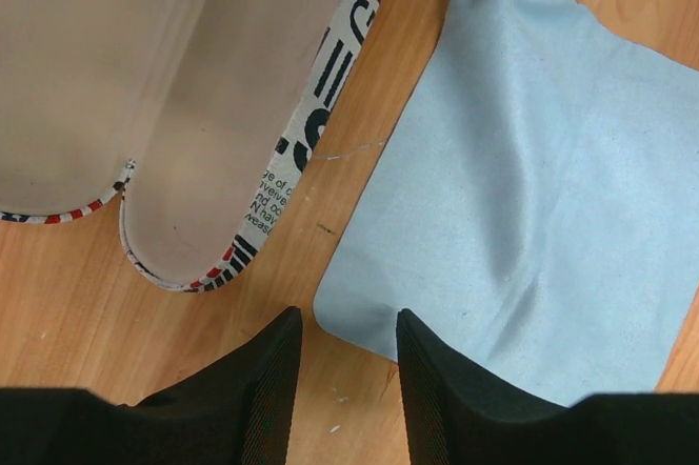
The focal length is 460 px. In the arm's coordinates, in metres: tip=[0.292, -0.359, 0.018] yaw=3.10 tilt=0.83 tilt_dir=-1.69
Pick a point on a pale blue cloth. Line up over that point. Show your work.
Pale blue cloth: pixel (535, 228)
Where the gripper would land: (345, 310)
Error right in the picture ≈ 0.067 m
Error up in the picture ≈ 0.030 m
Picture right, in the arm's axes = (cos(yaw), sin(yaw)) = (cos(3.10), sin(3.10)) = (-0.999, 0.042)
Picture up, in the arm's axes = (-sin(yaw), cos(yaw)) = (-0.042, -0.999)
Move = error right * picture right + error up * picture up = 0.067 * (-0.999, 0.042) + 0.030 * (-0.042, -0.999) = (-0.068, -0.027) m
New position = tip + move = (0.292, -0.359) + (-0.068, -0.027) = (0.224, -0.386) m
Distance to move = sqrt((-0.068)^2 + (-0.027)^2) = 0.073 m
Lined up before moving (within 0.02 m)? 0.073 >= 0.02, so no
